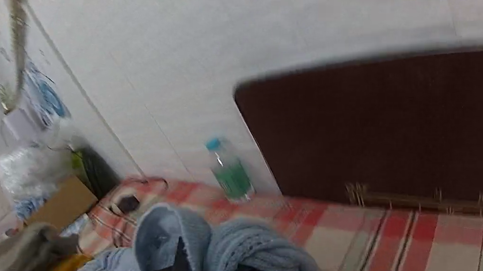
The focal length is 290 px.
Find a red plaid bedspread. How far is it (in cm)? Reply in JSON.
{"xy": [386, 257], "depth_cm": 33.4}
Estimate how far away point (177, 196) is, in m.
0.813
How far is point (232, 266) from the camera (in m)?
0.101
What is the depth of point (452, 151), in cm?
26.6
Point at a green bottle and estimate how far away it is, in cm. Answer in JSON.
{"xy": [229, 170], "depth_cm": 61.5}
